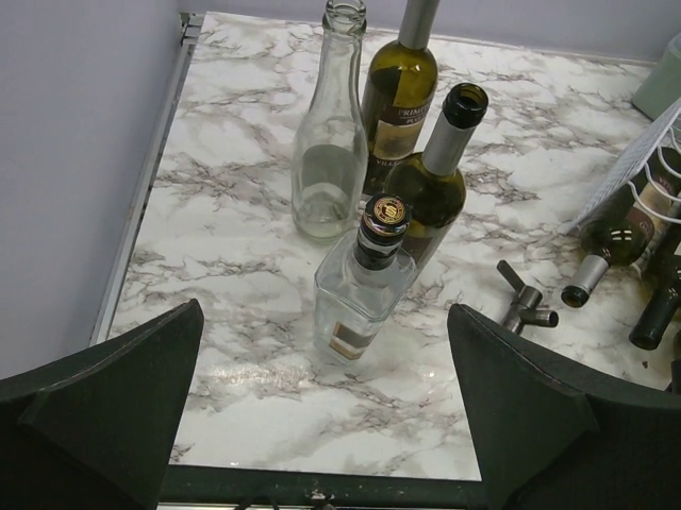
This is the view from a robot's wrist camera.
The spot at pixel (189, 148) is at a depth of 59.0 cm.
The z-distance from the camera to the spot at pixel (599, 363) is 51.3 cm.
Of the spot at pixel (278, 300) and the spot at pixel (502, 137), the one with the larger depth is the spot at pixel (502, 137).
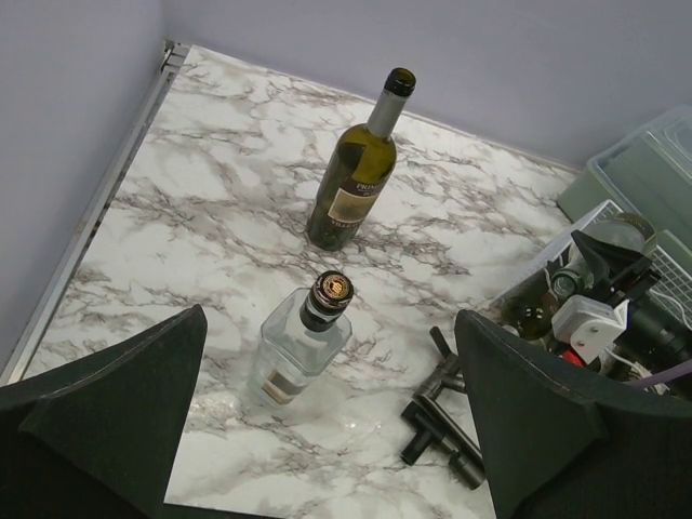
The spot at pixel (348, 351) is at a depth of 57.5 cm.
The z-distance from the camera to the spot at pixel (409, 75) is 41.0 cm.
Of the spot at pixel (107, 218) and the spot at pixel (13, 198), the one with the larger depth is the spot at pixel (107, 218).
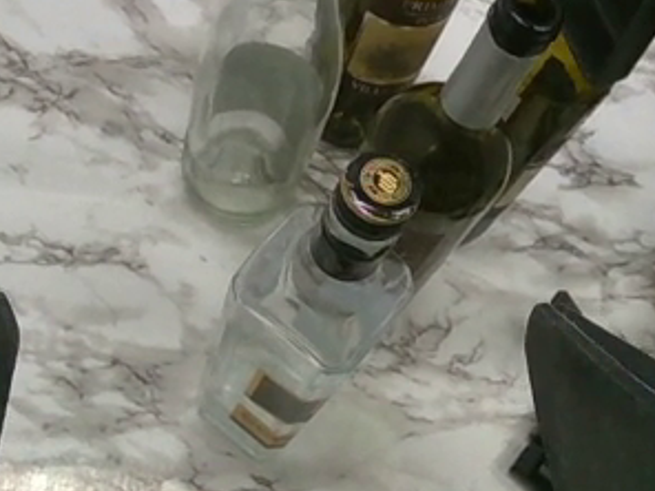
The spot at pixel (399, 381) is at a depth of 57.5 cm.
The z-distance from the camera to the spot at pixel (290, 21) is 43.3 cm.
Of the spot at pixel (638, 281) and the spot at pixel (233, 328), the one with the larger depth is the spot at pixel (638, 281).
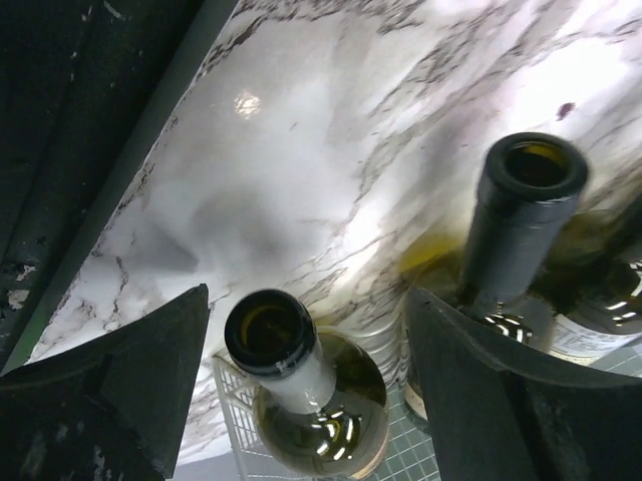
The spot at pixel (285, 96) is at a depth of 11.0 cm.
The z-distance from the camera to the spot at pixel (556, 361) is 7.6 cm.
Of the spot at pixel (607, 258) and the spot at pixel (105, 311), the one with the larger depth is the spot at pixel (607, 258).
